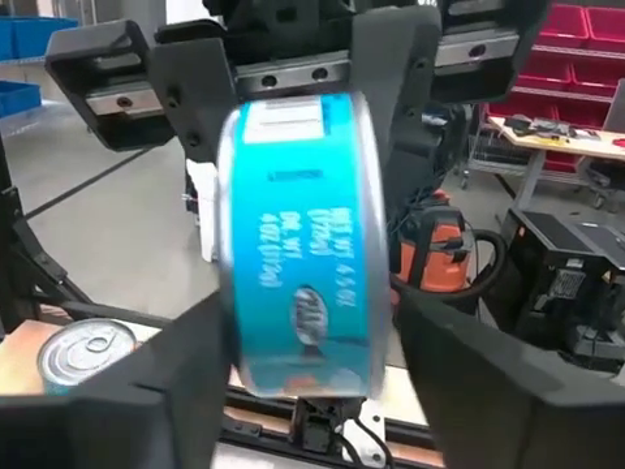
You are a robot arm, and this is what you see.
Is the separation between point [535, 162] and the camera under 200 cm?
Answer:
Nope.
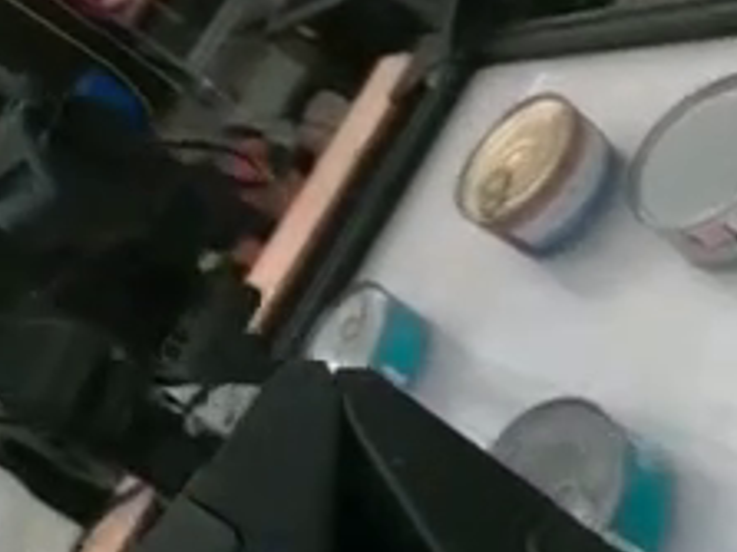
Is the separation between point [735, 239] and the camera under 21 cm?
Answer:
Nope.
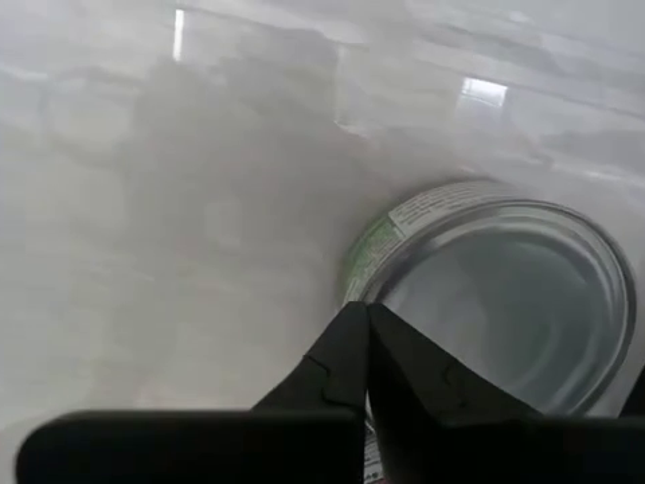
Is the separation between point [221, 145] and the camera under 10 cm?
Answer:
Nope.
